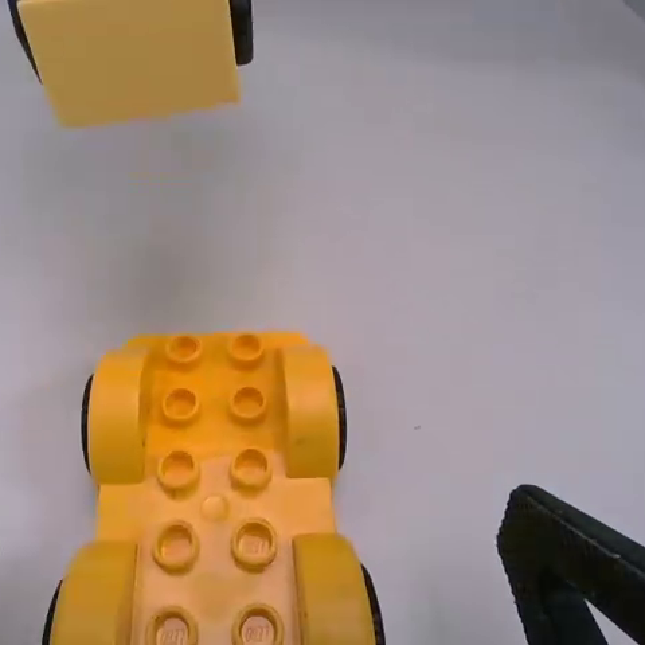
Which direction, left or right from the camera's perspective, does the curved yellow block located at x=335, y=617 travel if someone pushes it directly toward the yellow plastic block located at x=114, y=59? left
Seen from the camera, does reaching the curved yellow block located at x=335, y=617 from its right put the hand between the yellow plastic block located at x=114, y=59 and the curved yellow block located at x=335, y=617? no
